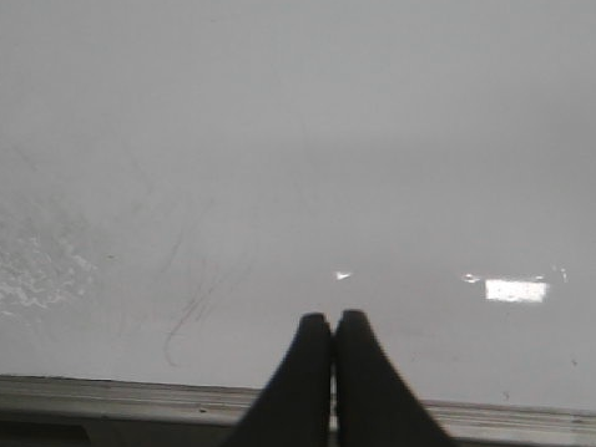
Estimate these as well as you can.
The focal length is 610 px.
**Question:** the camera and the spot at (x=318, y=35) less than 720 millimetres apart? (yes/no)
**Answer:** Yes.

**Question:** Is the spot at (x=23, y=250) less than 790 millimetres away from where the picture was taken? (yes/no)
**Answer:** Yes.

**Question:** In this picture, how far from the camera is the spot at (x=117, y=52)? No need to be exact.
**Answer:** 354 millimetres.

